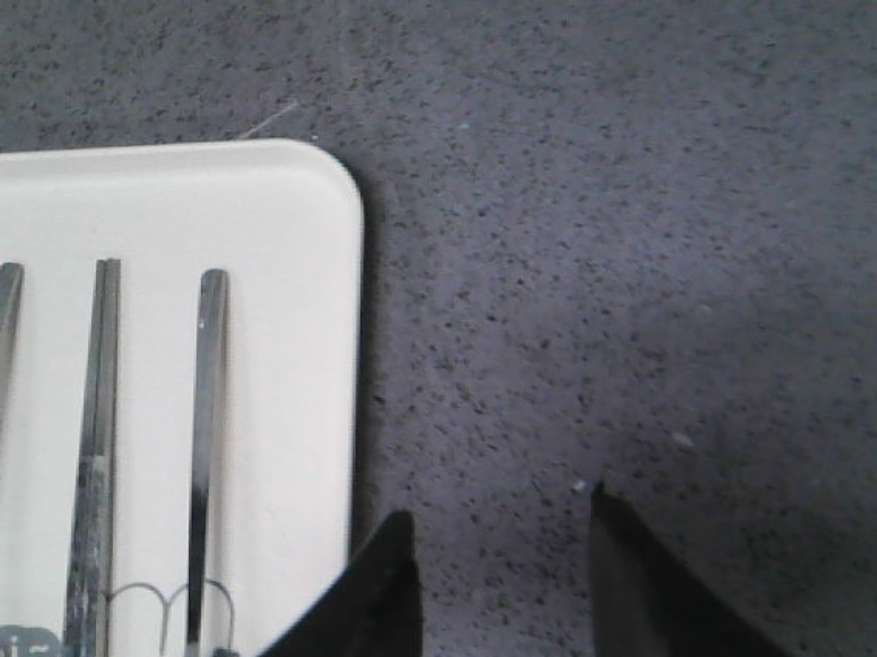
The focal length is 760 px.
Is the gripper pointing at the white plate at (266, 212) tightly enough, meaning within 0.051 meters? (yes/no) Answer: no
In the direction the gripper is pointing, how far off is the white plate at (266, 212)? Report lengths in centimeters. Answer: Roughly 19.1 centimeters ahead of the tips.
